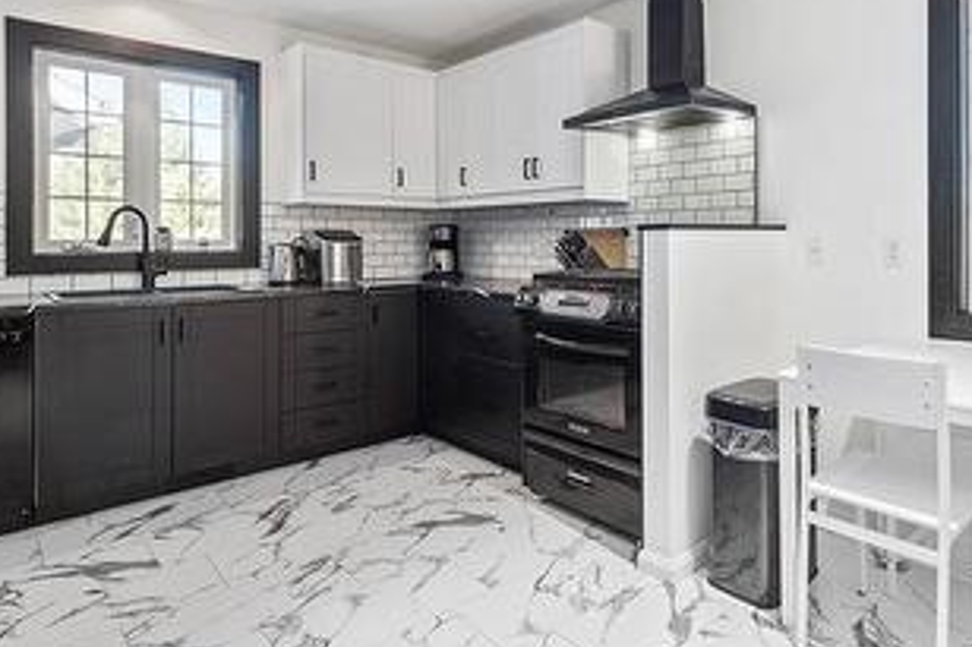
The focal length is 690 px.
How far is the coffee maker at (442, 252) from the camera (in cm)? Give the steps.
Opposite edges: (442, 222), (442, 281)
Real size ≈ 37.9 cm
Size in pixels = 281 - 222 = 59 px
Depth = focal length · real size / size in pixels = 690 · 37.9 / 59 = 443.2 cm
